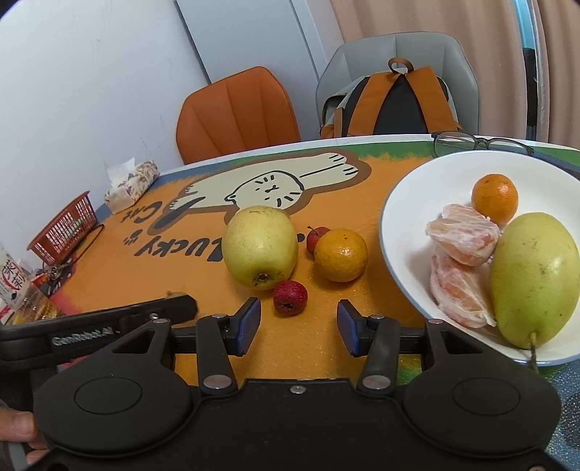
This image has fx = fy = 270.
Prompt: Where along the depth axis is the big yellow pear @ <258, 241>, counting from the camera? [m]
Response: 0.187 m

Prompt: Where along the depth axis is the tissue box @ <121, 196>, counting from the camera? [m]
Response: 0.508 m

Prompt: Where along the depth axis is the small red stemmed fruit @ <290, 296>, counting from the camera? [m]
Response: 0.181 m

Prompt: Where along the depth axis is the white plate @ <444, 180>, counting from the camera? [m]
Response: 0.208 m

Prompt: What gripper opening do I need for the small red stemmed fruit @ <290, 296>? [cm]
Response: 2.4 cm

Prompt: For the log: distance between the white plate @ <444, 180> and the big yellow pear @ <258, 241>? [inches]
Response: 6.5 in

